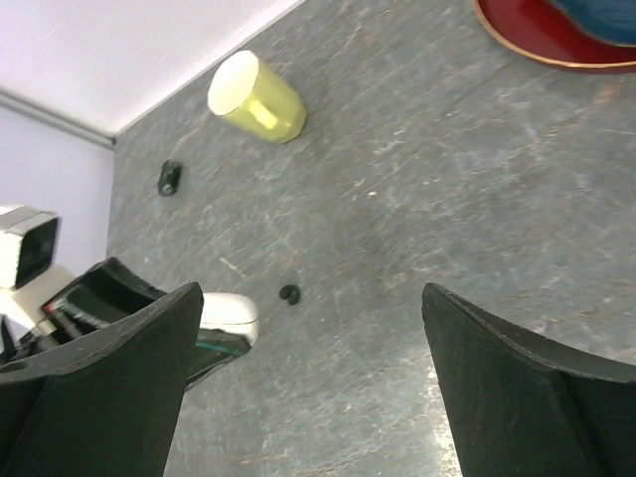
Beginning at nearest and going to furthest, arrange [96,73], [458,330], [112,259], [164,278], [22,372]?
[22,372], [458,330], [112,259], [164,278], [96,73]

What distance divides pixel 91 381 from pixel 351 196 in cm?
40.4

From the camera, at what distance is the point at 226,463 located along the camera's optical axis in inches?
19.10

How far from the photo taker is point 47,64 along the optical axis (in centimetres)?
71.2

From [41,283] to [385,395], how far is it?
310 millimetres

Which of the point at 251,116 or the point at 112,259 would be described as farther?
the point at 251,116

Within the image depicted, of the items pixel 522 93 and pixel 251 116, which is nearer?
pixel 522 93

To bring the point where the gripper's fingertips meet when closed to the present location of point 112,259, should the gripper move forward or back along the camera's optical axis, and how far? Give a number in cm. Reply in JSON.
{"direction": "forward", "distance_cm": 14.1}

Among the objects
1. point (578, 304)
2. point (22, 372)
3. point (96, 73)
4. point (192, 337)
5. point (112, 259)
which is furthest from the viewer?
point (96, 73)

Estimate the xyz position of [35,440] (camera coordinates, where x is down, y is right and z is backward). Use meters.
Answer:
(0.032, -0.045, -0.061)

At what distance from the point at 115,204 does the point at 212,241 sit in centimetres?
34.6

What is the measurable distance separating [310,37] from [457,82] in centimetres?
25.6

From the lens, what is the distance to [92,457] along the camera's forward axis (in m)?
0.077

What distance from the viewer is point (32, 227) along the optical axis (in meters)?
0.231

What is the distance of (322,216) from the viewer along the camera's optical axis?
482 millimetres

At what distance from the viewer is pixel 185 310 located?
132 millimetres

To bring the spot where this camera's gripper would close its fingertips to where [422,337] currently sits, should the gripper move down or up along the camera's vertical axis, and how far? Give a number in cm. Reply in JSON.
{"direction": "down", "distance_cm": 7.5}

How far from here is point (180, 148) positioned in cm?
70.8

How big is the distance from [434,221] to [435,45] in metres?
0.209

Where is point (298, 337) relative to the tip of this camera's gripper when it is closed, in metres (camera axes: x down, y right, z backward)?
(0.096, -0.019, -0.314)

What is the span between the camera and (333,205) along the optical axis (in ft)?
1.563

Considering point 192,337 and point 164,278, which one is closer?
point 192,337

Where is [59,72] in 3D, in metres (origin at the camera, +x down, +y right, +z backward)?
(-0.319, -0.490, -0.731)

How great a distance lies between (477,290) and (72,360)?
0.343 metres

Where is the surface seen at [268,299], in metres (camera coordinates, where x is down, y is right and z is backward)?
(0.078, -0.061, -0.504)

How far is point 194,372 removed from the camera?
27.2 centimetres

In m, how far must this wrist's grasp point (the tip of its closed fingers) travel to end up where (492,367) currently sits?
0.073
